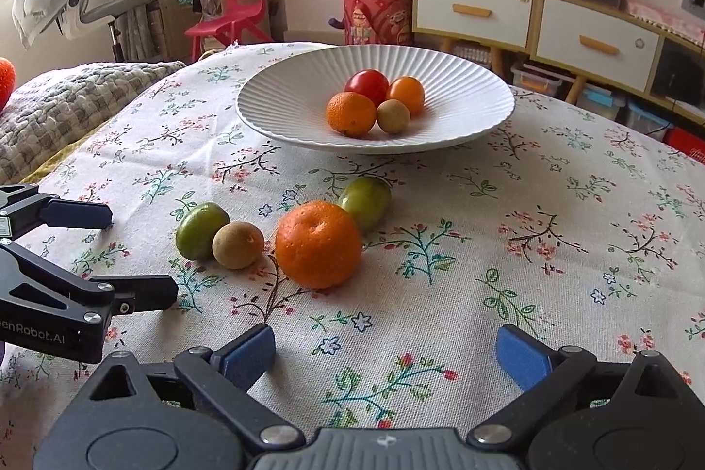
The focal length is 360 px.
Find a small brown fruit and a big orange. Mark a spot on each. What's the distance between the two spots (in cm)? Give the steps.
Small brown fruit: at (238, 242), depth ≈ 16.8 cm
Big orange: at (316, 238), depth ≈ 15.2 cm
Offset across the image ≈ 4.3 cm
Depth offset = 16.8 - 15.2 = 1.6 cm
Total distance = √(offset across the image² + depth offset²) = √(4.3² + 1.6²) = 4.6 cm
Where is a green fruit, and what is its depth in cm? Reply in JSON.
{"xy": [198, 229], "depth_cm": 17.2}
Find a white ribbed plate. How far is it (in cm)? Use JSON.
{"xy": [284, 100], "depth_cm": 26.2}
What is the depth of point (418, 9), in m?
0.957
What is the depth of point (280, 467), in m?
0.047
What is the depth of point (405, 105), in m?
0.270
